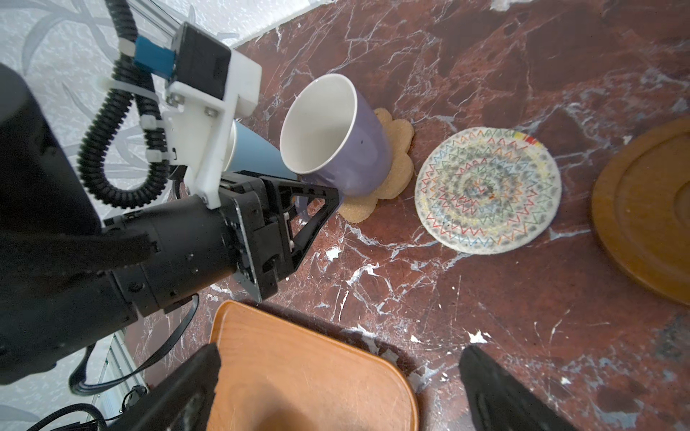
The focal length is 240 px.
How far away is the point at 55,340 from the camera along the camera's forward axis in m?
0.108

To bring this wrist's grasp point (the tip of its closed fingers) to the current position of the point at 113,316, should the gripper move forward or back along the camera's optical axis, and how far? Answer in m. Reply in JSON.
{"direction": "forward", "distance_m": 0.026}

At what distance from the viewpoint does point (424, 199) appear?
233 mm

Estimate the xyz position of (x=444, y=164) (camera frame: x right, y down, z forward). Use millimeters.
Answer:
(102, -46, 229)

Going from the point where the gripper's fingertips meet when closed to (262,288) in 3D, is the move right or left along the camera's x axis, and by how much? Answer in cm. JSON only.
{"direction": "left", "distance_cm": 4.4}

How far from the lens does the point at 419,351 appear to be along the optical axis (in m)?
0.212

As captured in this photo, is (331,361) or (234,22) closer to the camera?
(331,361)

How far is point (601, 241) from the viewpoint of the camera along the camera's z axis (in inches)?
6.16

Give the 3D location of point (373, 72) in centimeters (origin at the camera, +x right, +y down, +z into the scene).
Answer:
(4.8, -17.4, 31.3)

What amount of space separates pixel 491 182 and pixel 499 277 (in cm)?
7.2

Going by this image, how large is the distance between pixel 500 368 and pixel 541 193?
0.158 meters

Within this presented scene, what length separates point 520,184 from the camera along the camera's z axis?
0.625 ft

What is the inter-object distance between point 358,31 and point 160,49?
12.10 inches

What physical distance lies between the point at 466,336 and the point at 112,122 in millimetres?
258

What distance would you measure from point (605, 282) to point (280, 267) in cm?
21.2

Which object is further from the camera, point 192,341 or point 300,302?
point 192,341

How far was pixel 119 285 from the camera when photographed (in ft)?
0.393

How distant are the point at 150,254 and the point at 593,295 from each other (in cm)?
27.0

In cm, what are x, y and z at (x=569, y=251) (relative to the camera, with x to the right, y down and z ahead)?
(16.4, 2.3, 17.1)

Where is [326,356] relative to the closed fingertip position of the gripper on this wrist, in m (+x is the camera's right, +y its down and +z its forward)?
(-0.008, 0.089, 0.165)

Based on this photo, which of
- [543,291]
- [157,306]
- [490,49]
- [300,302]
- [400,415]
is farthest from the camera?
[300,302]

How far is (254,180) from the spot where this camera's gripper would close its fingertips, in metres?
0.109

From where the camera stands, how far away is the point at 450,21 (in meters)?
0.264

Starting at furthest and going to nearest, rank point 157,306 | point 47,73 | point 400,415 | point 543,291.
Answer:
point 47,73, point 400,415, point 543,291, point 157,306

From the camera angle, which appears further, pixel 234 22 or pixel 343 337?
pixel 234 22

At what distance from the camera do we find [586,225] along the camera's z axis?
169mm

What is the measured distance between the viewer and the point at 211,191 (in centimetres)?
14.6
